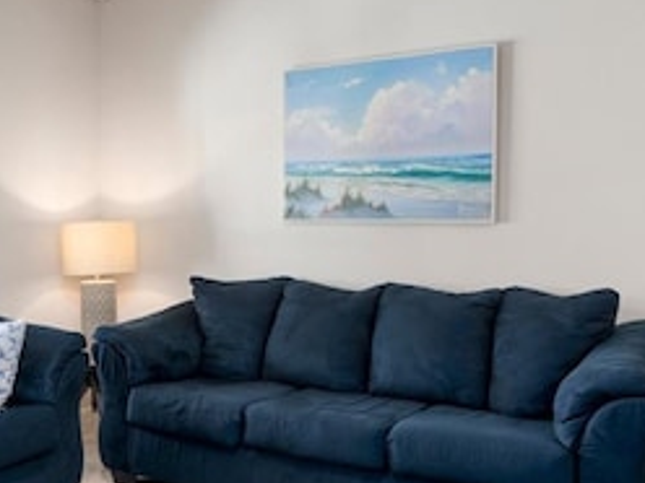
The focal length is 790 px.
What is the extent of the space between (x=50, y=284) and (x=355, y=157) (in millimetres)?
1883

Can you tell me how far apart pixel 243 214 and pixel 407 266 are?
948 millimetres

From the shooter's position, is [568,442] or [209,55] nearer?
[568,442]

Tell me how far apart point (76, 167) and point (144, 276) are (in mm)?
768

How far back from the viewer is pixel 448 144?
12.4 feet

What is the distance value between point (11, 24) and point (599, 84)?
2.92 meters

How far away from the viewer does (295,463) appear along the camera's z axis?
311cm

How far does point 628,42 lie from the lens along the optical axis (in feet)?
11.5

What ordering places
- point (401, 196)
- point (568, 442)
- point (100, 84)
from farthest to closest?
point (100, 84), point (401, 196), point (568, 442)

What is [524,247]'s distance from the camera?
12.1ft

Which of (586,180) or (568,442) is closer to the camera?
(568,442)

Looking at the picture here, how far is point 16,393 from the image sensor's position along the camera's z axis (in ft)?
9.94

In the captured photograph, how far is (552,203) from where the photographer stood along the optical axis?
3644 millimetres

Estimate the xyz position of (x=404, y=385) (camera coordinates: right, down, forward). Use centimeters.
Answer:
(32, 60, 338)

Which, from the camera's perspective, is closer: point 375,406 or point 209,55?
point 375,406

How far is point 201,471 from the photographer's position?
327cm

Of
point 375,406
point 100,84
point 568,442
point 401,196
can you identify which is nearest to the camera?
point 568,442

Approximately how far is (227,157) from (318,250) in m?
0.75

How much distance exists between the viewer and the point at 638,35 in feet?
11.4

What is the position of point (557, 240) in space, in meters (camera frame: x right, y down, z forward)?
(0.99, -0.01, 3.64)

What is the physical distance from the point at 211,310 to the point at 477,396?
128 centimetres

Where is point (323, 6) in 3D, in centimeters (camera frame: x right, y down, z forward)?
(-1, -120, 408)

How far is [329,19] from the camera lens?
407 centimetres
